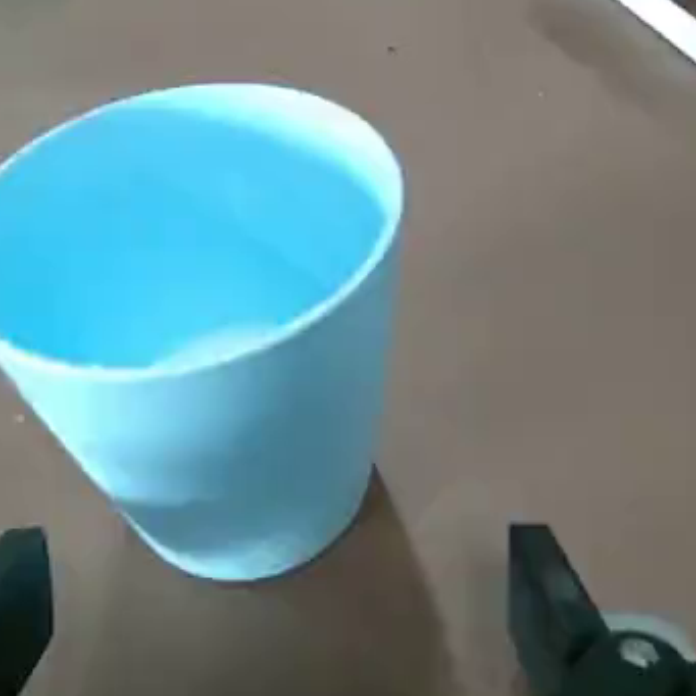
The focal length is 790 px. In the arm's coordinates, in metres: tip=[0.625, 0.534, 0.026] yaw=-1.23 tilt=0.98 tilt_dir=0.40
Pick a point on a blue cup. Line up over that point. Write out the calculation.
Blue cup: pixel (170, 270)
Spot straight below the gripper: (285, 531)
Offset right in the image ≈ -0.024 m
Offset up in the image ≈ 0.049 m
Image right, in the arm's axes = (cos(yaw), sin(yaw)) = (cos(-1.23), sin(-1.23)) = (0.334, -0.942)
Image up, in the arm's axes = (-sin(yaw), cos(yaw)) = (0.942, 0.334)
Move = offset right * image right + offset up * image up = -0.024 * (0.334, -0.942) + 0.049 * (0.942, 0.334) = (0.038, 0.039) m
Target = tip + move = (0.625, 0.534) + (0.038, 0.039) = (0.663, 0.573) m
Length of the move = sqrt(0.038^2 + 0.039^2) = 0.054 m
Already lined up (within 0.02 m)? 0.054 >= 0.02, so no
